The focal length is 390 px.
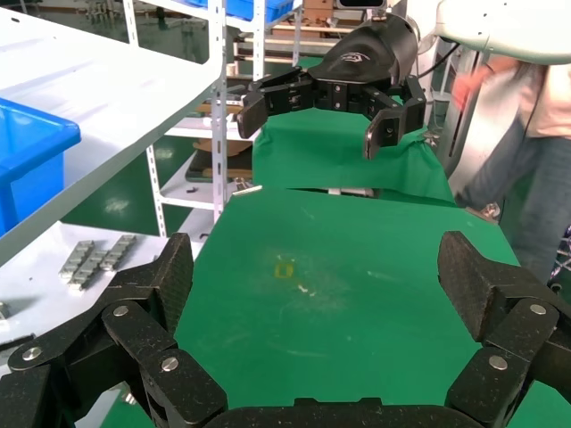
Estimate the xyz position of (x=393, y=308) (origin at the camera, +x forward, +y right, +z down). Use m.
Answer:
(0.627, 0.175, 0.155)

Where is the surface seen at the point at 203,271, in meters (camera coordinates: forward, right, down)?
(0.680, -0.143, 0.101)

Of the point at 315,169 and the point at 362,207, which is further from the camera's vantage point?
the point at 315,169

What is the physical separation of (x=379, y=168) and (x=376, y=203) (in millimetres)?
493

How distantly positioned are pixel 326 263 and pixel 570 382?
618 mm

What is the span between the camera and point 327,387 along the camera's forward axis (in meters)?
0.504

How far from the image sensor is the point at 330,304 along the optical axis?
63.0cm

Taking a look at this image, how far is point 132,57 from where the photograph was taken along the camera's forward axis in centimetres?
66.6

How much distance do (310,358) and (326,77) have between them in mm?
380

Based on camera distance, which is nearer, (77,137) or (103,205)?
(77,137)

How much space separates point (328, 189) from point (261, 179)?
24.8cm

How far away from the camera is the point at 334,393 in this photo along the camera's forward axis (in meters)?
0.498

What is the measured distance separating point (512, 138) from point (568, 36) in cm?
128.1

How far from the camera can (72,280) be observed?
0.763 m

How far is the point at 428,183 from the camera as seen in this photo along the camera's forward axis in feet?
4.325

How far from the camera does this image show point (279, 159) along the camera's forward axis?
4.595 ft

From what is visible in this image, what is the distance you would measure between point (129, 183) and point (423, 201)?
5.894ft

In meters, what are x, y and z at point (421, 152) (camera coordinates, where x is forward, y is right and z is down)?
(1.316, 0.462, -0.207)

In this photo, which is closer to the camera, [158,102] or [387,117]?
[387,117]

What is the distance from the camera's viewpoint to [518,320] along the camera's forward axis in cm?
10.0

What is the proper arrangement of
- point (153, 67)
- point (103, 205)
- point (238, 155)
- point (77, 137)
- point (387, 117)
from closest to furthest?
point (387, 117)
point (77, 137)
point (153, 67)
point (238, 155)
point (103, 205)

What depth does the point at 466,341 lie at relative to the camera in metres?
0.577

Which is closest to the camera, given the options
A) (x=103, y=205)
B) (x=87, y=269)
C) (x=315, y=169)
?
(x=87, y=269)
